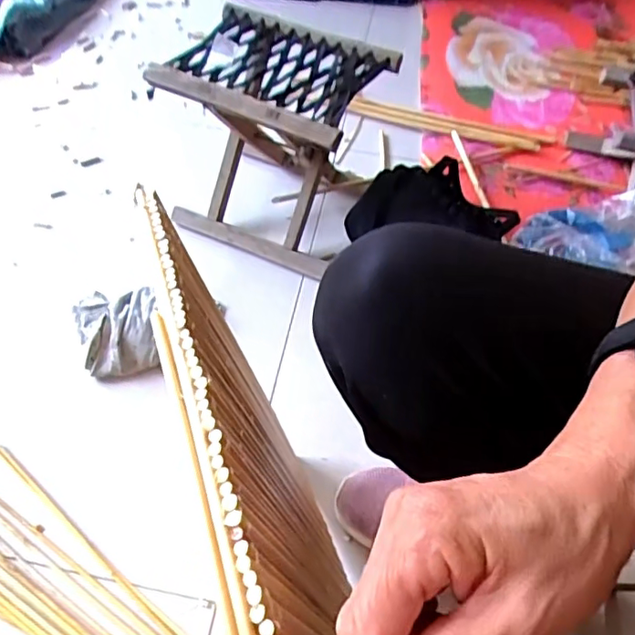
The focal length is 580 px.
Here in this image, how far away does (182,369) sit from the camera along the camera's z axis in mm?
300

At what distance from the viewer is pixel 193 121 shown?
0.981 metres

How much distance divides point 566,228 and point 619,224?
3.80 inches

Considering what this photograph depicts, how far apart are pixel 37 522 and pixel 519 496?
2.005 ft

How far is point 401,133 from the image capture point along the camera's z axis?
1137 millimetres

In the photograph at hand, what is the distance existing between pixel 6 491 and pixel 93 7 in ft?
3.390

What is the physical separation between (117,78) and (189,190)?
14.96 inches

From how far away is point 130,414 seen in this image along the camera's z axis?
729 millimetres

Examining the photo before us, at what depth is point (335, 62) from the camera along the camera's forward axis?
0.786 metres

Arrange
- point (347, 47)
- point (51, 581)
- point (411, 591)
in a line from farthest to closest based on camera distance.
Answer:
1. point (347, 47)
2. point (51, 581)
3. point (411, 591)

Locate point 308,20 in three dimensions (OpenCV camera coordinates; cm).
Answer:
(-1.8, -62.4, 122.4)

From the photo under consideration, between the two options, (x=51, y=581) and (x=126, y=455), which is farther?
(x=126, y=455)

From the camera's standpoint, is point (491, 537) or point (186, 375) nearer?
point (491, 537)

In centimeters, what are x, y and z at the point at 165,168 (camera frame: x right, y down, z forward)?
(-24.9, -24.4, 94.7)

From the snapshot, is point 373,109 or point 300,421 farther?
point 373,109

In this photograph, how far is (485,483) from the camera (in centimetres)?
21.6

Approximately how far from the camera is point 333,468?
28.23 inches

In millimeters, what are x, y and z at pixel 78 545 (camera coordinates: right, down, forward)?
(-267, 254, 636)

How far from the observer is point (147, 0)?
1.244 m

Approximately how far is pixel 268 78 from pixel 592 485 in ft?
2.286

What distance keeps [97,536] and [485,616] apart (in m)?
0.563

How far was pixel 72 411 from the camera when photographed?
73.0cm

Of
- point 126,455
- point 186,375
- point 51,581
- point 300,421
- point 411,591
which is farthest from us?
point 300,421
